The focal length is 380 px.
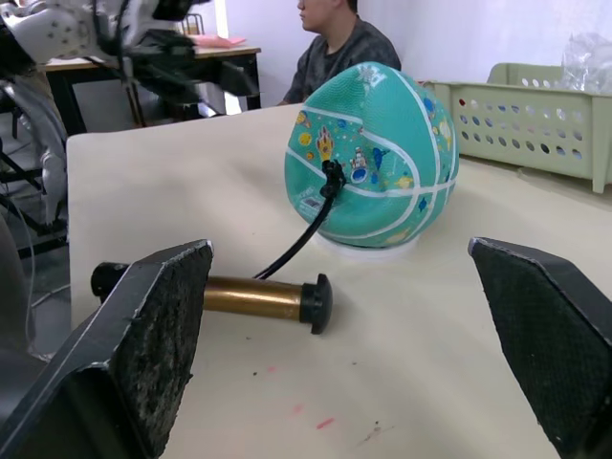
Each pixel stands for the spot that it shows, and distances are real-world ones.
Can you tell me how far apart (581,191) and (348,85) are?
34.0 cm

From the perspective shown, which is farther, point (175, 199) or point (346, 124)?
point (175, 199)

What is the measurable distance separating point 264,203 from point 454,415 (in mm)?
320

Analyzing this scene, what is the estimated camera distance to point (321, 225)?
0.346 metres

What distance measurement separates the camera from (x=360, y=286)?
0.327 m

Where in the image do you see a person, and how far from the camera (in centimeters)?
(342, 42), 128.3 centimeters

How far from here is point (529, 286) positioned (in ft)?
0.248

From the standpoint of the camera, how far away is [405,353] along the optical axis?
262 millimetres

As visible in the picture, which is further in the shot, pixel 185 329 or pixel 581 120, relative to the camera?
pixel 581 120

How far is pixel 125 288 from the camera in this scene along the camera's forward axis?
67mm

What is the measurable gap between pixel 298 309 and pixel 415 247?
0.156 m

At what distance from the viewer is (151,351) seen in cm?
6.5

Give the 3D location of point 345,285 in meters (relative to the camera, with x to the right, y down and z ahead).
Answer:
(0.034, 0.054, 0.329)

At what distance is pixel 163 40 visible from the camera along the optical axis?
1.208ft

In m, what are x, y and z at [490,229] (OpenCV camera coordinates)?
(0.197, 0.005, 0.400)

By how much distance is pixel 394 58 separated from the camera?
116.6 centimetres

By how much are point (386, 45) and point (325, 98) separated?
0.944 meters

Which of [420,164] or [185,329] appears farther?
[420,164]
